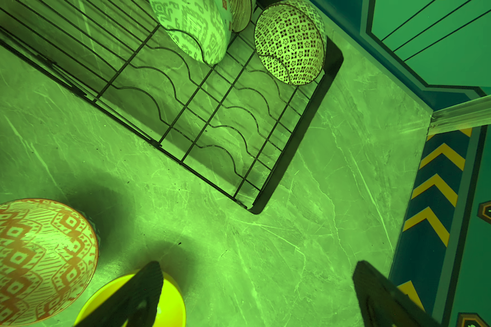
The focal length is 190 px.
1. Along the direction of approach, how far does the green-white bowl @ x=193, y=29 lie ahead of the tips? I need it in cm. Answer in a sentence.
The green-white bowl @ x=193, y=29 is 28.3 cm ahead.
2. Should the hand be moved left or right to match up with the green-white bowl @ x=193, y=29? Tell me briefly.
From what I can see, left.
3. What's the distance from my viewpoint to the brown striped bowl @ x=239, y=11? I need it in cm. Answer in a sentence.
It's about 25.6 cm away.
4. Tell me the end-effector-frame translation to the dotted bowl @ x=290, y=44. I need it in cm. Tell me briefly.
5.5 cm to the right, 11.1 cm up and 31.3 cm forward.
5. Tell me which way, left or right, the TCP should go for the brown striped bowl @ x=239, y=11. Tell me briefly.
Left, as far as I can tell.
